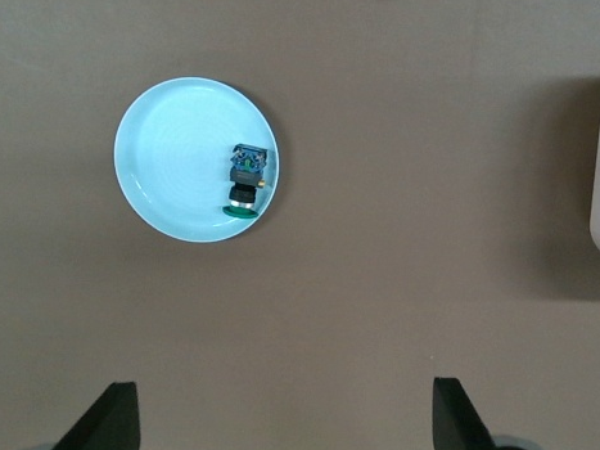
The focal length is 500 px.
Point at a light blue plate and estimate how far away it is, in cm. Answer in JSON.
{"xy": [180, 130], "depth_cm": 55.8}
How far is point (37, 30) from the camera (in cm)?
54.2
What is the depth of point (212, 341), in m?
0.62
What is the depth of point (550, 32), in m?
0.51
